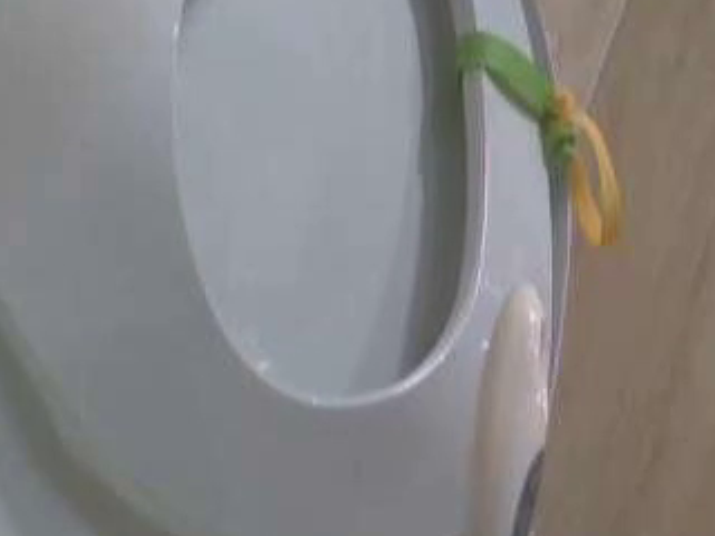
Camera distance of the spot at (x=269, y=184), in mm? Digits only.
449
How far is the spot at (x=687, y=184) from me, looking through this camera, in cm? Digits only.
87.0
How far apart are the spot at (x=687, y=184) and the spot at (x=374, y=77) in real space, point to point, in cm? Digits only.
53.5
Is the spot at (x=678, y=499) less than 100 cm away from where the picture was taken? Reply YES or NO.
YES
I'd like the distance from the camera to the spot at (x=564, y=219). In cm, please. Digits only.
53.0
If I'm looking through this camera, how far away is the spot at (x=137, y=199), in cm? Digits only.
32.9
